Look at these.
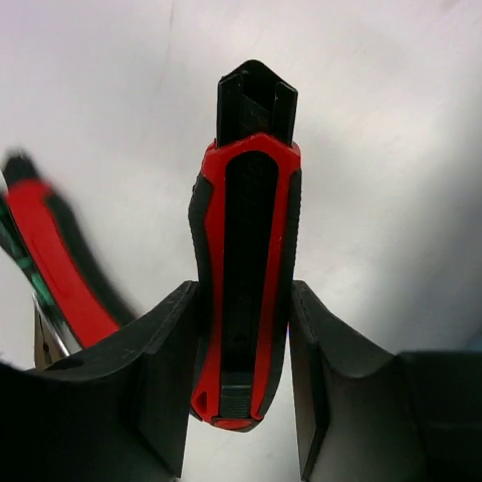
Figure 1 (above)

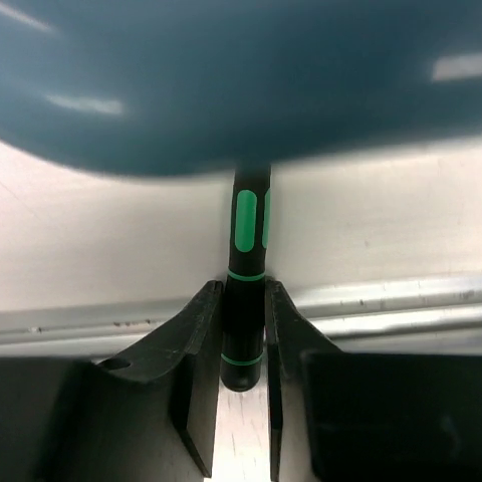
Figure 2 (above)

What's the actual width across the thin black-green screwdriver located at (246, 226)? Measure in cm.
1.3
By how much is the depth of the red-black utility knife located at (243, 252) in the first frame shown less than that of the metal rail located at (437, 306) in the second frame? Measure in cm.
4.5
